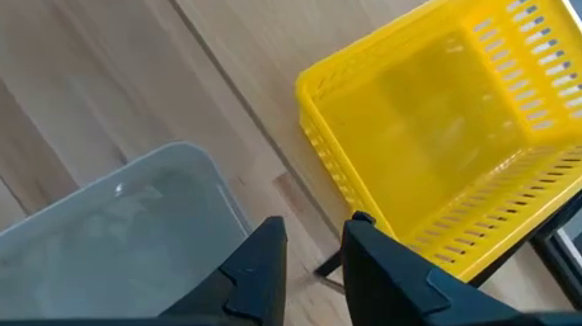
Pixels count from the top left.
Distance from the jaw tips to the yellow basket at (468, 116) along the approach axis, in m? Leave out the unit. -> 0.150
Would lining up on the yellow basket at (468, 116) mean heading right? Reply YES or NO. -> YES.
